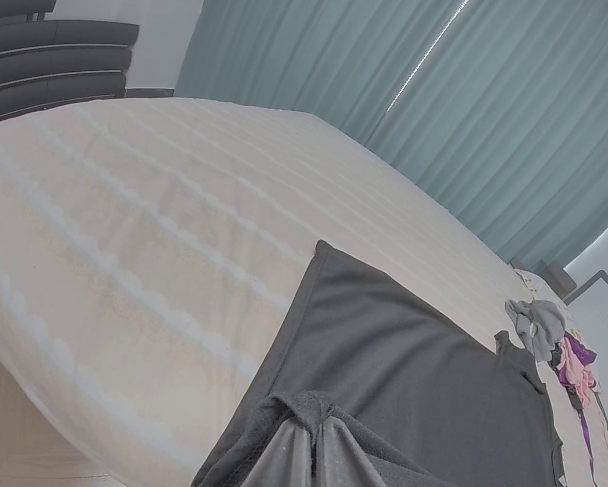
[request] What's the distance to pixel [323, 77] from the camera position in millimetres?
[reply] approximately 1588 millimeters
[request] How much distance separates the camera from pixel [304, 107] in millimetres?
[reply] approximately 1705 millimeters
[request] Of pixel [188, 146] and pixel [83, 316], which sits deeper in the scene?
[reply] pixel [188, 146]
